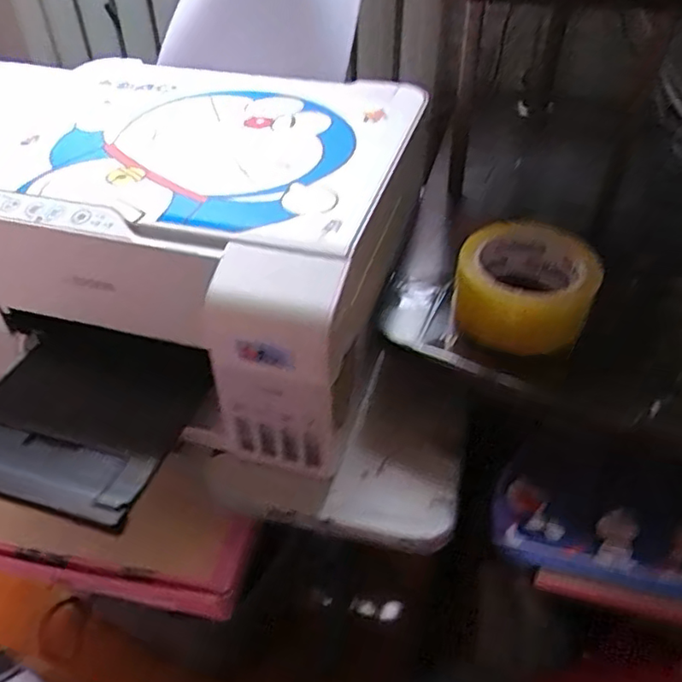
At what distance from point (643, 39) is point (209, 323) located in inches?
21.57

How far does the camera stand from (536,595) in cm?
61.8

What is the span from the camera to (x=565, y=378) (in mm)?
432

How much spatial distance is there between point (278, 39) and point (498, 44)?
1.261 feet

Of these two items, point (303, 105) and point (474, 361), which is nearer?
point (474, 361)

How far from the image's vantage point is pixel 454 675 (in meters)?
0.664

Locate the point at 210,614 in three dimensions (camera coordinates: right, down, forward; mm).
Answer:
(-106, 222, 498)

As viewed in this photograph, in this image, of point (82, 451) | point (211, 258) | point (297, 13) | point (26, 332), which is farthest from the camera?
point (297, 13)

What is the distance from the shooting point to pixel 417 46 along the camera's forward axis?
863 mm

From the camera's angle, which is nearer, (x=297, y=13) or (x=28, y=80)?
(x=28, y=80)

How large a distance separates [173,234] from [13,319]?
0.220 m

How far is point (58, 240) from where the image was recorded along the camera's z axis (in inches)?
17.25

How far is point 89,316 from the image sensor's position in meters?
0.498

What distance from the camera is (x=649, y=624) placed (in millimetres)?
508

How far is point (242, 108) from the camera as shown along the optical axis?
569 millimetres

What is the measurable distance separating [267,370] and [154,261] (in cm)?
10.9

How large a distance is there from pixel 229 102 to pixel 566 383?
0.394 meters

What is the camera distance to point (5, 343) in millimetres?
559

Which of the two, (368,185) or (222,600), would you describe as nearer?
(222,600)

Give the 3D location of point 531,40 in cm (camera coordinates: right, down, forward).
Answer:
(18.1, -28.6, 58.1)

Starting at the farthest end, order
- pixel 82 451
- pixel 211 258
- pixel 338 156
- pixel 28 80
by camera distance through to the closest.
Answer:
1. pixel 28 80
2. pixel 338 156
3. pixel 82 451
4. pixel 211 258

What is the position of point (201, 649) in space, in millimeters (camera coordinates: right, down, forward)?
(-169, 373, 738)

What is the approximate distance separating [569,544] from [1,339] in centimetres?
50.9
